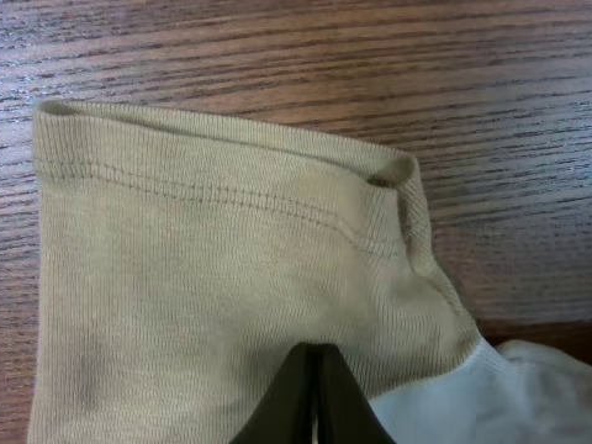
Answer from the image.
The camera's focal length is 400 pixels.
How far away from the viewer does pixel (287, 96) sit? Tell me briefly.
Depth: 8.7 cm.
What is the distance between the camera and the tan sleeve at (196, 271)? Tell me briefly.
9.1 cm or so.
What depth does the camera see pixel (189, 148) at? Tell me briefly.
I'd estimate 8.5 cm.
